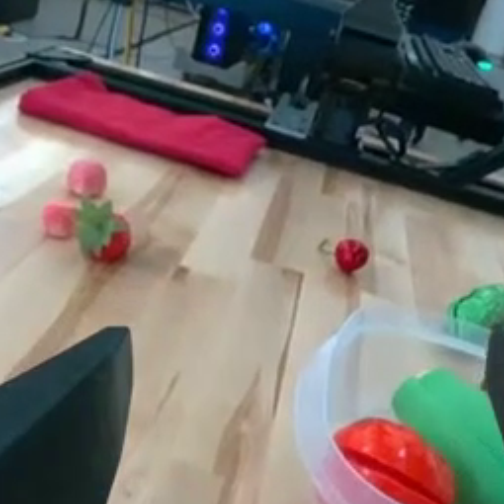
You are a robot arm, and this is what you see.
Q: What would you say the width of the small strawberry near (101, 226) is (inches)?
A: 1.4 inches.
Q: How long is the red tomato near (392, 457) at its longest point (inches)?
A: 2.0 inches.
Q: The red tomato near (392, 457) or the small strawberry near (101, 226), farther from camera?
A: The small strawberry.
